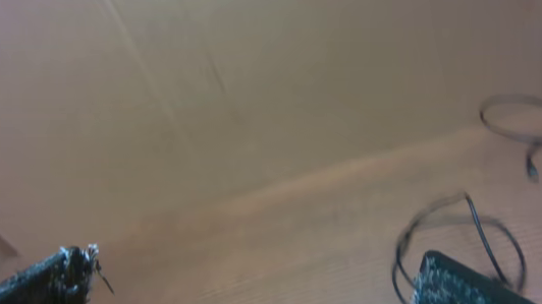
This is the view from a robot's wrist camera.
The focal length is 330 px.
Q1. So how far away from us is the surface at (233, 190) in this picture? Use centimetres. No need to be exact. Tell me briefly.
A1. The surface at (233, 190) sits 83 centimetres from the camera.

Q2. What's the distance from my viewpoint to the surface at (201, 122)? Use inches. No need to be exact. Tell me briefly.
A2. Seen from the camera, the surface at (201, 122) lies at a depth of 29 inches.

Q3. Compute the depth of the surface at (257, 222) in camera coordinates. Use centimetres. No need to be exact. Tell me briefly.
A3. In camera coordinates, the surface at (257, 222) has a depth of 72 centimetres.

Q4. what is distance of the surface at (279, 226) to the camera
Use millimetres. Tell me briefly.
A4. The camera sees the surface at (279, 226) at a depth of 683 millimetres.

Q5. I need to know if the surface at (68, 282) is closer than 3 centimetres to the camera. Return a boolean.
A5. False

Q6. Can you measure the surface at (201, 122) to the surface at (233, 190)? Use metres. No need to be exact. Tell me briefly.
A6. Taking depth into account, the surface at (201, 122) and the surface at (233, 190) are 0.20 metres apart.

